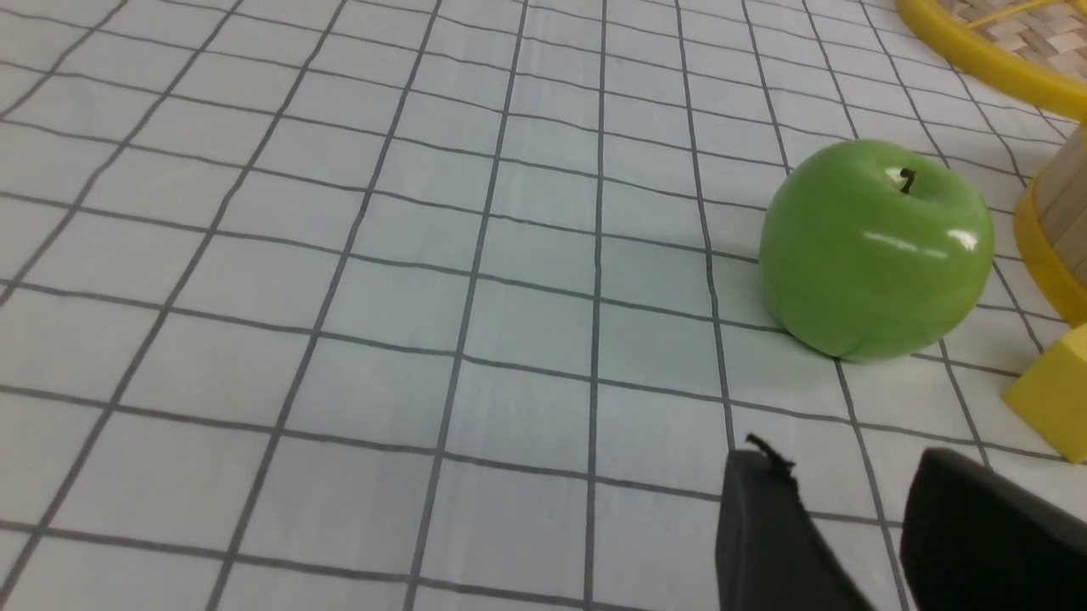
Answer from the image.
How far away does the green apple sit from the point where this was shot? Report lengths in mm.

In this image, the depth of the green apple is roughly 254 mm.

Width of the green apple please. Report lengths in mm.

The real-world width of the green apple is close to 77 mm.

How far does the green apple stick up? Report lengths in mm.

The green apple rises 74 mm from the table.

